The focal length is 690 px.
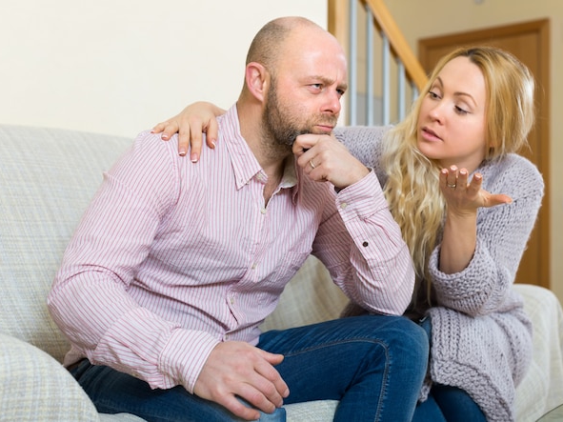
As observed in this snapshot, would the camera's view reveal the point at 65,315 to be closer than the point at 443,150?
Yes

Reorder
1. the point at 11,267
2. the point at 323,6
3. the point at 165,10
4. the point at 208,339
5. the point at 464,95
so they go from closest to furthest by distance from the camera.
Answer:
the point at 208,339 → the point at 11,267 → the point at 464,95 → the point at 165,10 → the point at 323,6

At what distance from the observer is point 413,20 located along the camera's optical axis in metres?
5.55

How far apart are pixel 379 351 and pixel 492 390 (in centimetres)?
37

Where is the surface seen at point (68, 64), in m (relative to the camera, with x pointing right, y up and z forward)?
(-0.58, 0.40, 1.86)

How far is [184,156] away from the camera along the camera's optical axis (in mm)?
1217

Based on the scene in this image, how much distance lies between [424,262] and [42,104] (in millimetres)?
1069

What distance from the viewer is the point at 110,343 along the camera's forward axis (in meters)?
1.02

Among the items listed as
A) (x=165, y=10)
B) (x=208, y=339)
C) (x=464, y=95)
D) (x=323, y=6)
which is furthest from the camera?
(x=323, y=6)

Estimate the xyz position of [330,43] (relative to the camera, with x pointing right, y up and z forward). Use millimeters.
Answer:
(92, 319, 1308)

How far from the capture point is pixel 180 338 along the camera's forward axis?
3.32 feet

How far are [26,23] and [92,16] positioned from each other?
203 millimetres

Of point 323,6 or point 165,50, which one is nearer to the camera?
point 165,50

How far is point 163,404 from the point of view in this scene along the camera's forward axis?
107 centimetres

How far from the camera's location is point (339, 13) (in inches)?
104

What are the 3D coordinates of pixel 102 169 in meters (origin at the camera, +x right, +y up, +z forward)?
(-0.40, 0.09, 1.52)

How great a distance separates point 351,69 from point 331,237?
4.91 feet

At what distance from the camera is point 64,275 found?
1.06 meters

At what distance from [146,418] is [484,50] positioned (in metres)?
1.13

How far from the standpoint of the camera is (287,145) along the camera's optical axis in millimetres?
1303

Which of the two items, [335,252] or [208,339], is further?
[335,252]

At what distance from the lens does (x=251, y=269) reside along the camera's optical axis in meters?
1.27

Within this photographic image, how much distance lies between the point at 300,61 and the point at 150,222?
418 mm
